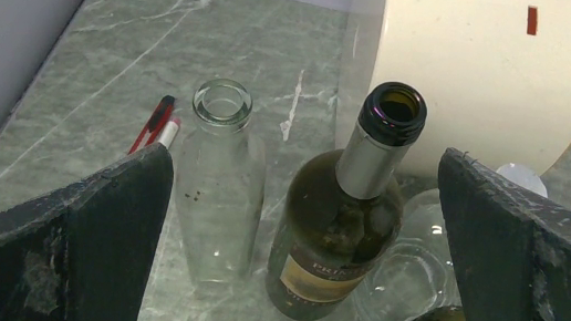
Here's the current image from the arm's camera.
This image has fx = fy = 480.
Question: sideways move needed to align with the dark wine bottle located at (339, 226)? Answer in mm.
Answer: 15 mm to the right

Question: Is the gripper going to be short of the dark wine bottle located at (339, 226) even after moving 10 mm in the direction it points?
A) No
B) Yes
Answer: B

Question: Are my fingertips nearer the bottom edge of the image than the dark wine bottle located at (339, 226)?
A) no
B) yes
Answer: A

